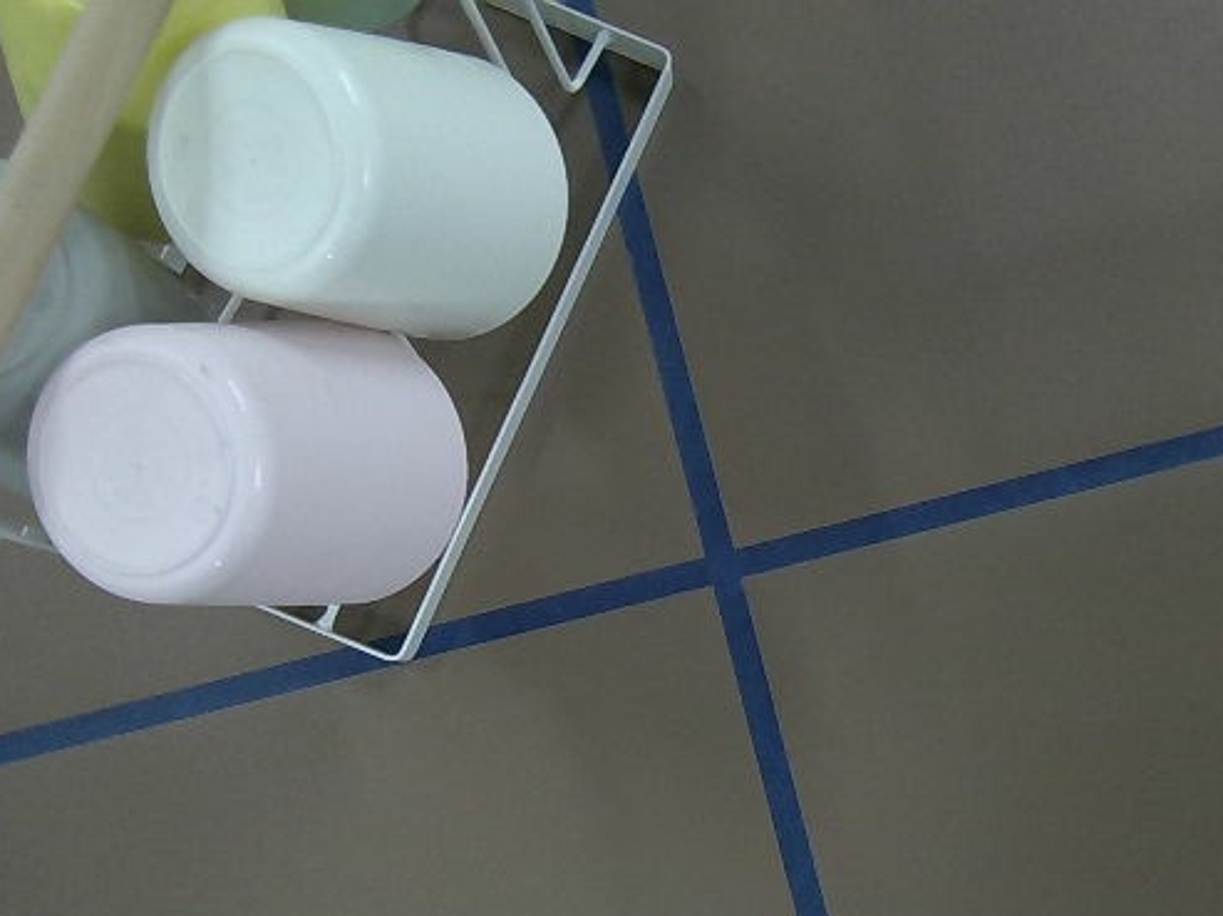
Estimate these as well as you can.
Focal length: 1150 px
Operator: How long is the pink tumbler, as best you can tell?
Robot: 10.0 cm.
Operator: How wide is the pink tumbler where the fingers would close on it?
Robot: 6.2 cm.
